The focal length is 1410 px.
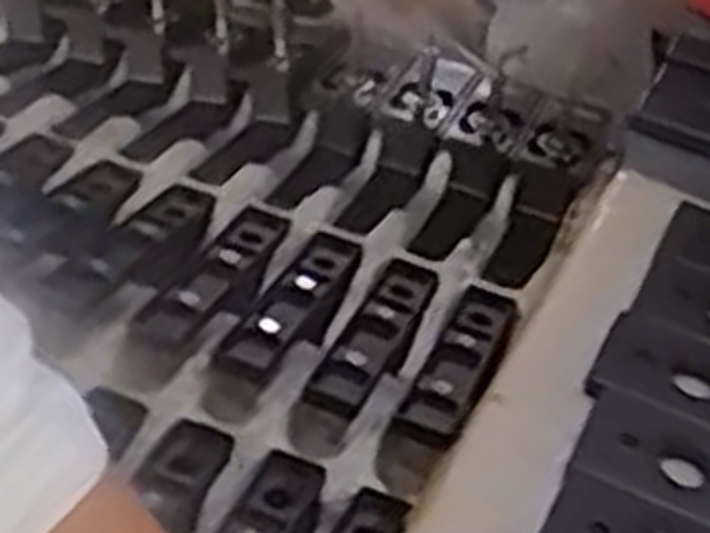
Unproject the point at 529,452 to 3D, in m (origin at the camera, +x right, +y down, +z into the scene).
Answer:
(0.064, 0.067, 0.518)

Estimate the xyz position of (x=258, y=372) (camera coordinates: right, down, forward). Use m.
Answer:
(-0.048, 0.052, 0.714)

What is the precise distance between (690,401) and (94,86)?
1.860 feet

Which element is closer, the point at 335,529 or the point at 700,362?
the point at 700,362

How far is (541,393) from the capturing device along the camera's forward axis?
0.540 meters

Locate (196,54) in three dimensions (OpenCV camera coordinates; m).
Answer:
(-0.108, -0.145, 0.967)

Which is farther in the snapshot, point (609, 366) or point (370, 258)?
point (370, 258)

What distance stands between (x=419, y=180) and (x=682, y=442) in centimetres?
42.6

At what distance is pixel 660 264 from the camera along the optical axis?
61.7 cm

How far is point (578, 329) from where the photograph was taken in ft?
1.858

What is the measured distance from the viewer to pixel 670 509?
0.494 meters

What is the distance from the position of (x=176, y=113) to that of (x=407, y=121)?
6.31 inches

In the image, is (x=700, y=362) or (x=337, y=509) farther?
(x=337, y=509)

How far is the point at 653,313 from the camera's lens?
584mm

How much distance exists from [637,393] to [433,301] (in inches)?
10.68

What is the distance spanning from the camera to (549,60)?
47.87 inches

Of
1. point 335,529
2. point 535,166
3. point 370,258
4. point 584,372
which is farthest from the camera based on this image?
point 535,166

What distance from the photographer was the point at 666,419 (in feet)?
1.749

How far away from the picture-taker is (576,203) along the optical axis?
2.941 ft

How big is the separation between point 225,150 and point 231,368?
0.268m

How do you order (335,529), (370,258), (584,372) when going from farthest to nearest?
(370,258) > (335,529) > (584,372)

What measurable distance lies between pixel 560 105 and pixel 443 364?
0.837 feet

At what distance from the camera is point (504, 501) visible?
1.646 ft
